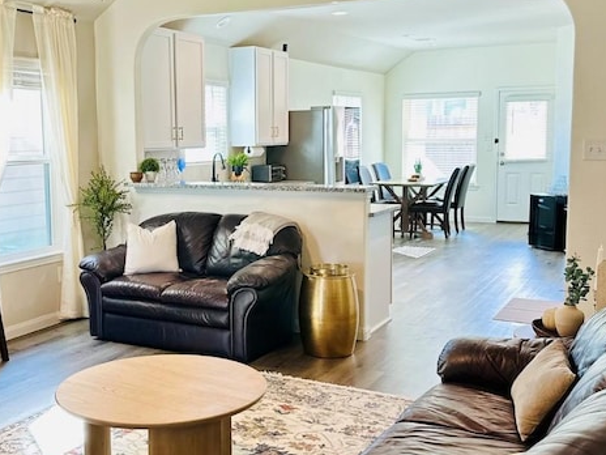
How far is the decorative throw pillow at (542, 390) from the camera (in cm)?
251.2
